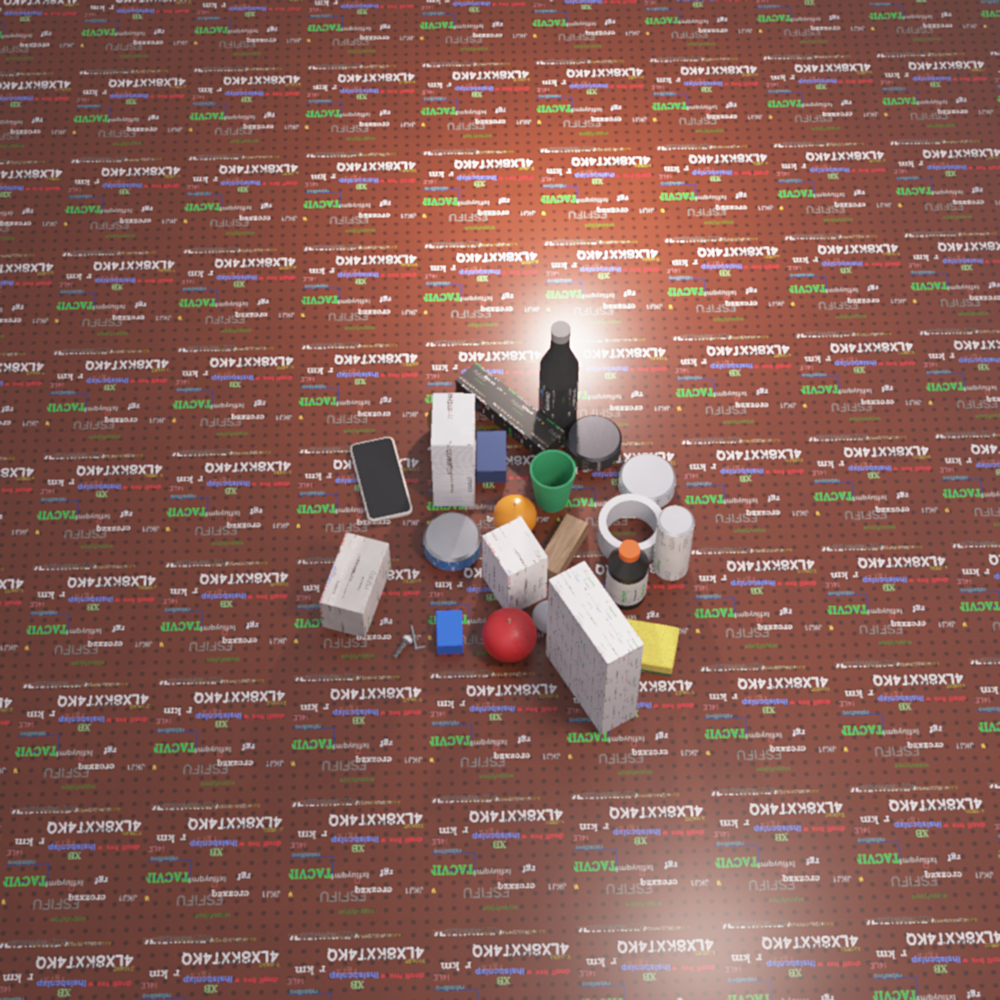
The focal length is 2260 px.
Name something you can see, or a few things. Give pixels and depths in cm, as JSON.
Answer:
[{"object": "bottle", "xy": [627, 575], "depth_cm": 322.5}, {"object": "box", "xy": [593, 647], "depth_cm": 303.6}]

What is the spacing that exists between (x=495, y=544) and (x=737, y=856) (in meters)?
0.56

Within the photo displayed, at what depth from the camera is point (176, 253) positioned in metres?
3.65

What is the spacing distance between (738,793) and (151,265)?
1.29m

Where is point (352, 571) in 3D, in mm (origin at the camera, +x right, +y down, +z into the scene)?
(-213, 103, 3253)

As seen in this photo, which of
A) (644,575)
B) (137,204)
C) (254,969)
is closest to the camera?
(254,969)

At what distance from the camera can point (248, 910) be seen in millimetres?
3062

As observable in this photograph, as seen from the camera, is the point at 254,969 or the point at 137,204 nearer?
the point at 254,969

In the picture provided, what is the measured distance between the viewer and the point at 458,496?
11.066ft

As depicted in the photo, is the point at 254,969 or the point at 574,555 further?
the point at 574,555

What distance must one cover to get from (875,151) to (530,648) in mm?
1120

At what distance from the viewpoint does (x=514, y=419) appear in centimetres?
343.6

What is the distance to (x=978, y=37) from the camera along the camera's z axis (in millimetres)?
3893

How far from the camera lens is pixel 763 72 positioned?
12.634ft

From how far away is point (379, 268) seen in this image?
363.2cm

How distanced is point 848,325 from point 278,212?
94.3cm

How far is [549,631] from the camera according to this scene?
3.19 m

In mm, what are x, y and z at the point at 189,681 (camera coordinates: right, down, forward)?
(-447, 261, 3244)
